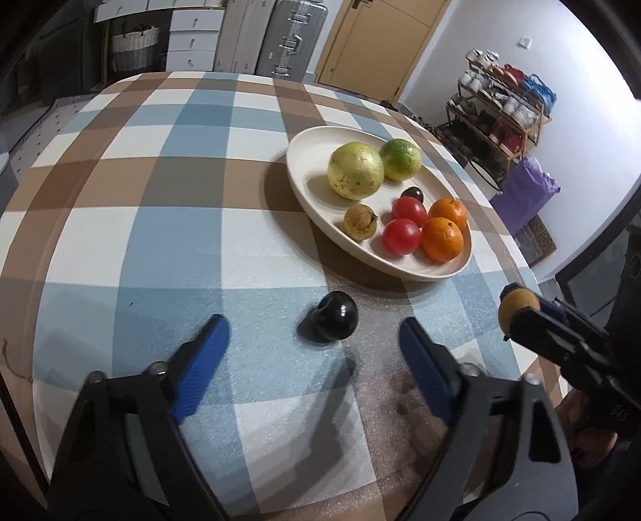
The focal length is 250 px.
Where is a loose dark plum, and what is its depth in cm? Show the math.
Pixel: (335, 315)
Opposite edges: (319, 334), (353, 300)
Apparent size = sqrt((353 - 319)^2 + (334 - 300)^2) = 48 px
Real size: about 2.6 cm
Depth = focal length * real size / apparent size = 250 * 2.6 / 48 = 13.5 cm
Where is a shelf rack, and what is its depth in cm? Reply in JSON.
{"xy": [497, 112], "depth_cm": 106.4}
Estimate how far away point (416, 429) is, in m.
0.116
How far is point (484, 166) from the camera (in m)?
1.254
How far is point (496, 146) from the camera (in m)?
1.091
